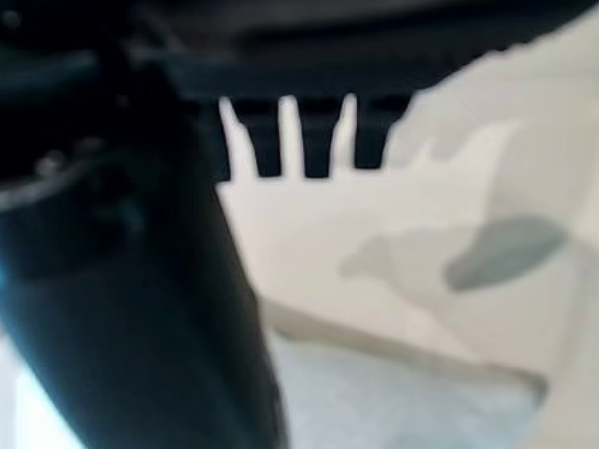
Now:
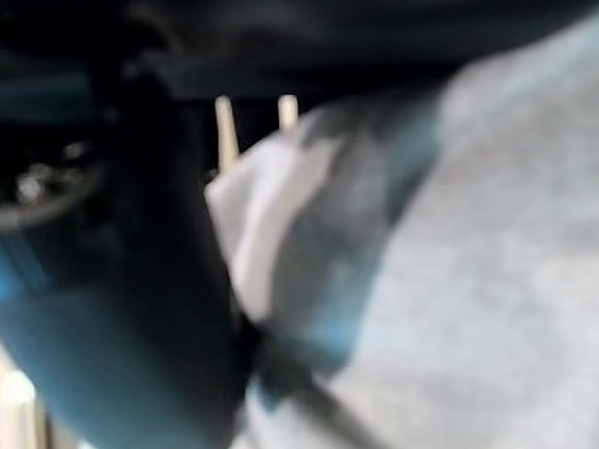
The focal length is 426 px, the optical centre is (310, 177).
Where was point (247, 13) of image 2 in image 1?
on the gripper
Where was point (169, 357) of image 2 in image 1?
on the gripper
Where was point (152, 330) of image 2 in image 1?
on the gripper
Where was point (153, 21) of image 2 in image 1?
on the gripper
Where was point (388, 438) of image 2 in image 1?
out of view
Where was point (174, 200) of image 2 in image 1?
on the gripper
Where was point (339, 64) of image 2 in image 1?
on the gripper
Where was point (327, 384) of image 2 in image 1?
out of view
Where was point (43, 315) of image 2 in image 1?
on the gripper
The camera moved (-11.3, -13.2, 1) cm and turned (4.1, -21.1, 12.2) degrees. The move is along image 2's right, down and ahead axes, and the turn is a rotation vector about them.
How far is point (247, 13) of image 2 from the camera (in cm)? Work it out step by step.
Same point in image 1: it moves with the camera, so can't triangulate
Estimated depth ≈ 5.7 cm
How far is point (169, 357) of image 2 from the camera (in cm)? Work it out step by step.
Same point in image 1: it moves with the camera, so can't triangulate
Estimated depth ≈ 6.9 cm
